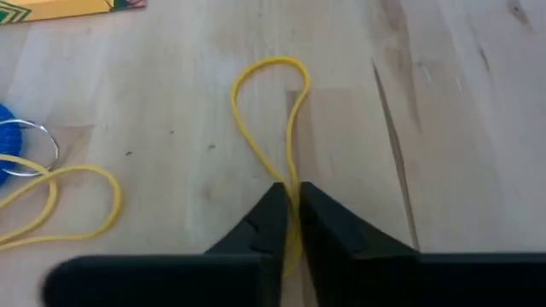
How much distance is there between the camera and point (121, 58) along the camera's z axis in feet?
0.420

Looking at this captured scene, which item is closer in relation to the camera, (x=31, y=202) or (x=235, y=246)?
(x=235, y=246)

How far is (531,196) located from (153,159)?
0.466ft

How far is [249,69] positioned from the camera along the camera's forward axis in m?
0.124

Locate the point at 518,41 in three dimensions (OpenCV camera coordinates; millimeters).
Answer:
(111, -50, 124)

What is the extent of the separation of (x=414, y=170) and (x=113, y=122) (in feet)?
0.401

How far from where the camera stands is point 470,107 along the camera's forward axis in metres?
0.114

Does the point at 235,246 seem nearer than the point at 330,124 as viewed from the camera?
Yes

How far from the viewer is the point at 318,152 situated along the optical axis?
110 millimetres

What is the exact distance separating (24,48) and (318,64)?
0.450 ft

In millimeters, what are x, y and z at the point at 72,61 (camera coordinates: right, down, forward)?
(-92, -42, 127)

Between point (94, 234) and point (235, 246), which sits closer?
point (235, 246)

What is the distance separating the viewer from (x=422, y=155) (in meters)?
0.108

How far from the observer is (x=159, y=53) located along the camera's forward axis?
0.129m

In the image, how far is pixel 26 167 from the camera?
0.349 feet

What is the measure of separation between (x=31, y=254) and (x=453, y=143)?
0.160 m

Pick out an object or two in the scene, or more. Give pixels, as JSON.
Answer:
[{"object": "thin yellow rubber band", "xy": [269, 111]}]

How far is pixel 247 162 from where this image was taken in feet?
0.358
